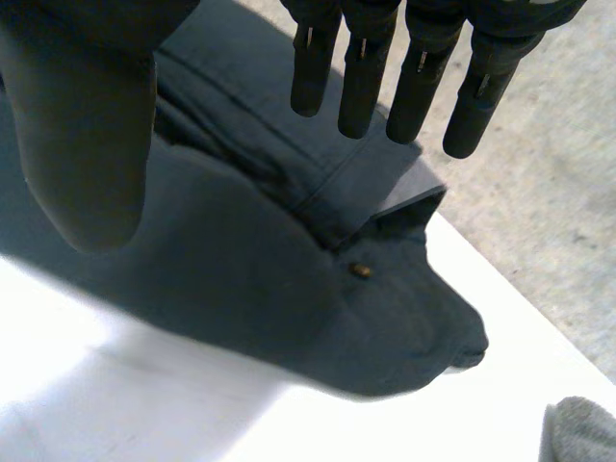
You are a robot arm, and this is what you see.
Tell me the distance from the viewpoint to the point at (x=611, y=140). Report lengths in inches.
Maybe 17.7 in.

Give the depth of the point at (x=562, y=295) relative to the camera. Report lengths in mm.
516 mm, roughly.

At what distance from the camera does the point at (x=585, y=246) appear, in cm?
Approximately 48.9 cm.

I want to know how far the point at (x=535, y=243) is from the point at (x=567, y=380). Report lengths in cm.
It's about 17.5 cm.

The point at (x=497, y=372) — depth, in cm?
Depth: 40.2 cm.

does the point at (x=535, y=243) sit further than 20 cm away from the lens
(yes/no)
Yes

